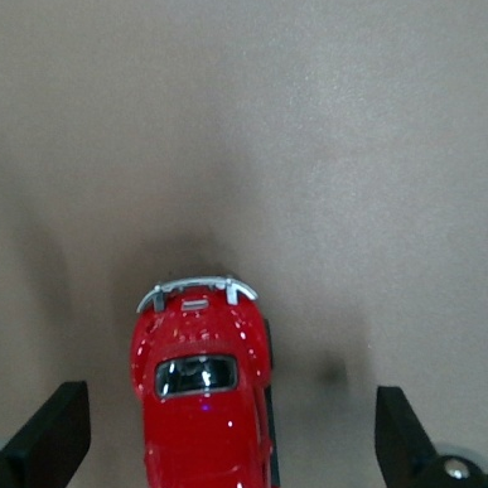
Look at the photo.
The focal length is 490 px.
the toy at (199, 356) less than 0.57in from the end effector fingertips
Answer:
no
